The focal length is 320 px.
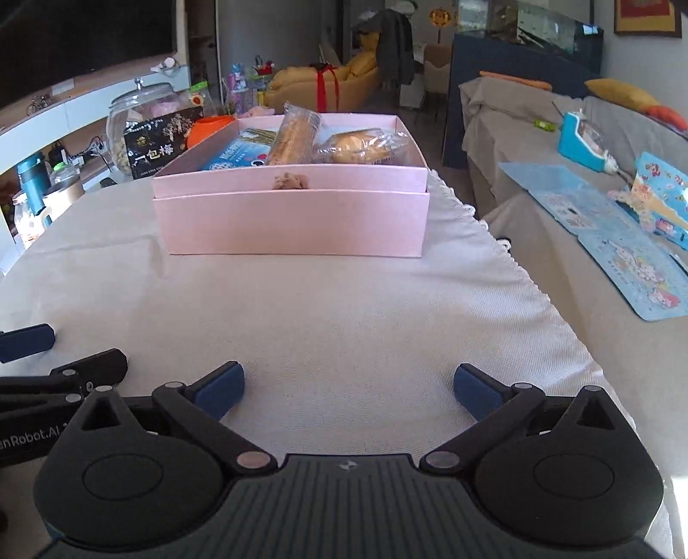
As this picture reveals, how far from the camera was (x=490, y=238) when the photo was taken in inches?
9.59

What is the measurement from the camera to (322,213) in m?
0.205

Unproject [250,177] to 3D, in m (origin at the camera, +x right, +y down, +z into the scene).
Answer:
(-0.064, -0.073, 0.191)

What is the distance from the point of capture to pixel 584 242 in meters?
0.418

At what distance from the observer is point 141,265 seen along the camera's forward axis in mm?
221

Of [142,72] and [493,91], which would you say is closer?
[493,91]

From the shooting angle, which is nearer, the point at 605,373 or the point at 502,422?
the point at 502,422

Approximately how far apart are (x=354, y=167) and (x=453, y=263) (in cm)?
9.7

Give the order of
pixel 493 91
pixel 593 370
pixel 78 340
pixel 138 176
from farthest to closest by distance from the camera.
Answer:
pixel 493 91, pixel 138 176, pixel 78 340, pixel 593 370

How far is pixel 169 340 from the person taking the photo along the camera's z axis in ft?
0.544

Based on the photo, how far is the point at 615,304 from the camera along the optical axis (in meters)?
0.313

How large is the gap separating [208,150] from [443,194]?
0.798 ft

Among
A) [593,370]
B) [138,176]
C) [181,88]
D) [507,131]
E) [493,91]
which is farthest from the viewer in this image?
[181,88]

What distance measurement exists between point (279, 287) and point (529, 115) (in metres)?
1.728

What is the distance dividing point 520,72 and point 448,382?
1990mm

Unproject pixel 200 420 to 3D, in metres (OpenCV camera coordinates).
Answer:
(-0.036, 0.032, 0.067)

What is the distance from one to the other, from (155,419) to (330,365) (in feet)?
0.315

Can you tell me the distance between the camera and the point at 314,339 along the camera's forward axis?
17.1cm

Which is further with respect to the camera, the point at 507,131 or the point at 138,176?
the point at 507,131

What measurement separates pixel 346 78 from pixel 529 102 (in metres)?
1.077

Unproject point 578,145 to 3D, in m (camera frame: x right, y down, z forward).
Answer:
(0.721, -0.456, 0.742)

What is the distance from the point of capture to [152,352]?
15.9cm

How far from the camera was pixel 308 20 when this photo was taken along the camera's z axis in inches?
144.94
